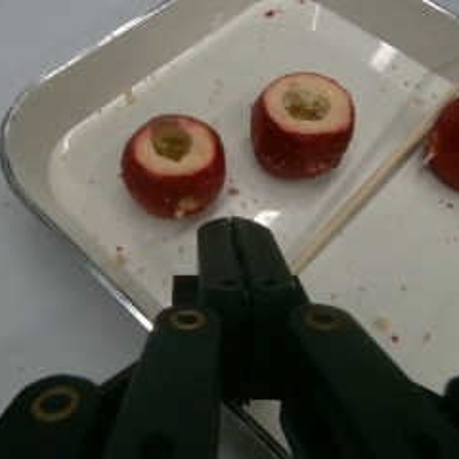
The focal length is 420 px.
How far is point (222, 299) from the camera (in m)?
0.075
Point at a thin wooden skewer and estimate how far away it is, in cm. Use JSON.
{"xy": [362, 196], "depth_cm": 12.7}
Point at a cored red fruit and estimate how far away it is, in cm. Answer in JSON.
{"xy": [173, 161], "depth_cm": 10.9}
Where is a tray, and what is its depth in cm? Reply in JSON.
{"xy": [431, 266], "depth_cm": 11.8}
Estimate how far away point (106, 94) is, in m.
0.138
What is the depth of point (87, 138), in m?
0.133
